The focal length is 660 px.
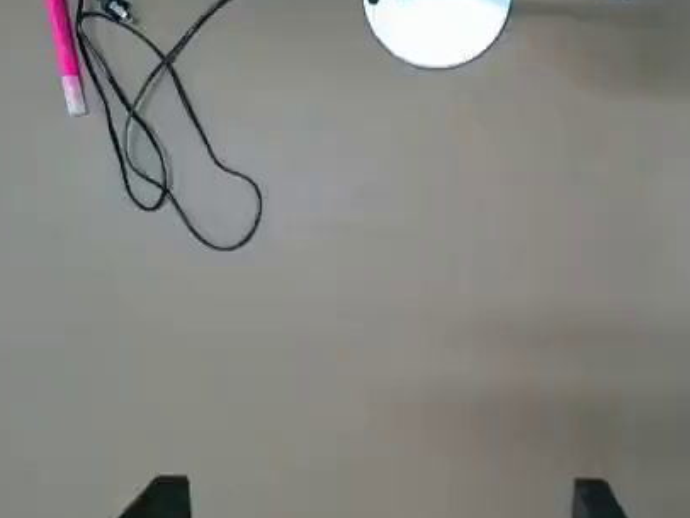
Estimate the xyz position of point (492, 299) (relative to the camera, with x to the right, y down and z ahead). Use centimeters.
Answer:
(14.4, 4.0, 63.1)

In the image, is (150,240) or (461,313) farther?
(150,240)

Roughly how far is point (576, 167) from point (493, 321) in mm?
170

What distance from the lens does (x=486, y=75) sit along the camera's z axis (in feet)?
2.06

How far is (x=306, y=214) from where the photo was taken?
655 mm

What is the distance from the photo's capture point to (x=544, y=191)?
0.62 metres

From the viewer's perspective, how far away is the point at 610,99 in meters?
0.61

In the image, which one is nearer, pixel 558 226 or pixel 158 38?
pixel 558 226

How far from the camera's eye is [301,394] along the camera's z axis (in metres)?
0.66

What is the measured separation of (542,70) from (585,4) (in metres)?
0.07

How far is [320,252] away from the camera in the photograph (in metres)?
0.65

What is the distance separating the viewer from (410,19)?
0.63m

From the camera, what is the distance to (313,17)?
0.65 metres

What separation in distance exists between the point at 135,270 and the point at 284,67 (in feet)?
0.82

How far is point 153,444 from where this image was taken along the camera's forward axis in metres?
0.68

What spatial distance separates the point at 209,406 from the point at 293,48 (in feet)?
1.19

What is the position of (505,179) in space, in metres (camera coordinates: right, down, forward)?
(0.156, -0.077, 0.627)

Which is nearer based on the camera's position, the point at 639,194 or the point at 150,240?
the point at 639,194

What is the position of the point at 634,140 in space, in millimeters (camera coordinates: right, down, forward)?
(279, -115, 609)

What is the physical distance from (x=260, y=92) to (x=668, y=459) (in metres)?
0.54

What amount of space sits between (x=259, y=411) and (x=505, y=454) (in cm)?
24.8
